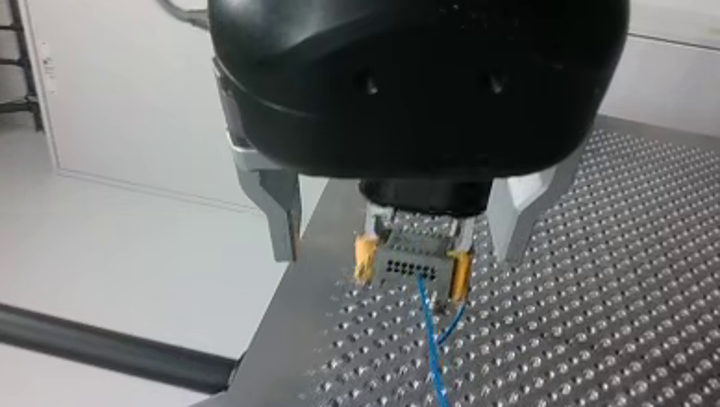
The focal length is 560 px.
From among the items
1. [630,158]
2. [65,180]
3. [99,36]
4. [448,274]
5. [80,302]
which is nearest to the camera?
[448,274]

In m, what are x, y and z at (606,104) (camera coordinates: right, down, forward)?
(0.562, -0.226, 1.302)

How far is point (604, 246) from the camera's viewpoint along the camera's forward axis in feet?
1.918

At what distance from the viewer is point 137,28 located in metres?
1.495

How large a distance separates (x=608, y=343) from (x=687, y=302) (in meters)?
0.115

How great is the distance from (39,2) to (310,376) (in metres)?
1.537

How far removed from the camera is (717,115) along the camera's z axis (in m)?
1.264

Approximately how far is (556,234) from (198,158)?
1.299m

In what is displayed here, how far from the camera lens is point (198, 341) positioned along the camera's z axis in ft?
4.357

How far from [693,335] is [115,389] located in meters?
1.115

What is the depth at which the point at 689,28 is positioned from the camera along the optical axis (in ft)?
4.227

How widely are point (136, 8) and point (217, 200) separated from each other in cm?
59.3

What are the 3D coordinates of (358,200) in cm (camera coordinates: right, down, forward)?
(-0.2, -0.3, 59.8)

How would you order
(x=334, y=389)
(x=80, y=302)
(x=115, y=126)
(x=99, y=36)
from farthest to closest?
(x=115, y=126)
(x=99, y=36)
(x=80, y=302)
(x=334, y=389)

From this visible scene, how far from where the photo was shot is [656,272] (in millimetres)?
556

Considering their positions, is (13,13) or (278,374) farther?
(13,13)

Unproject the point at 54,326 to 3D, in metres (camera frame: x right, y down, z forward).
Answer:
(-0.238, 0.096, 0.437)

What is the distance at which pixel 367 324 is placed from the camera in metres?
0.447

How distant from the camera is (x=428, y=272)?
12.17 inches

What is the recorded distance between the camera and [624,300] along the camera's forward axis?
514mm

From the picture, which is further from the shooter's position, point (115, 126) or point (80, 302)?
point (115, 126)

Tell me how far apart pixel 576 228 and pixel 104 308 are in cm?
117.9
